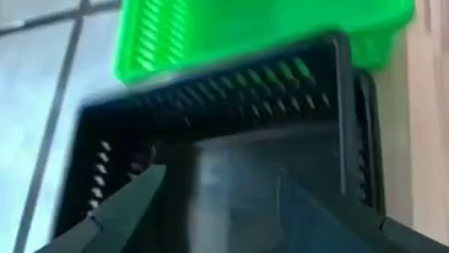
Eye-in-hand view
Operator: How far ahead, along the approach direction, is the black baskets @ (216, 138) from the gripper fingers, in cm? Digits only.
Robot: 12.6
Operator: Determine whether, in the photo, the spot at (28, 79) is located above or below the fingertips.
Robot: above
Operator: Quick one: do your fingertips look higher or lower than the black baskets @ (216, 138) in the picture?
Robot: lower
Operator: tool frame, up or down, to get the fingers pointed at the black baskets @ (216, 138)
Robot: down
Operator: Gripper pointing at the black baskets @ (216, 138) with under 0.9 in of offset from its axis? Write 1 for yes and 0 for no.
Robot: 0
